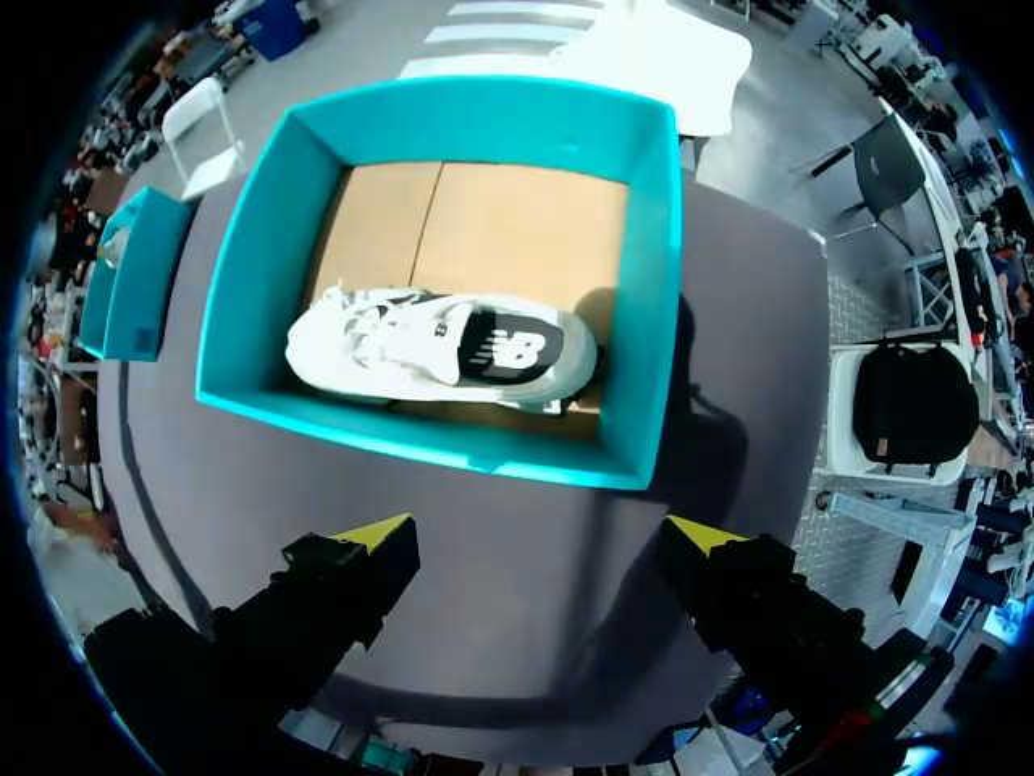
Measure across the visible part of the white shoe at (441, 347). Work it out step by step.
Physical size ~ 7.5 cm
Opposite edges: (438, 402), (444, 295)
Apparent size = sqrt((444 - 438)**2 + (402 - 295)**2) = 107 px
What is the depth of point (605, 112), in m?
0.210
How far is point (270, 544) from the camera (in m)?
0.324
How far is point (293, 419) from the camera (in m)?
0.185
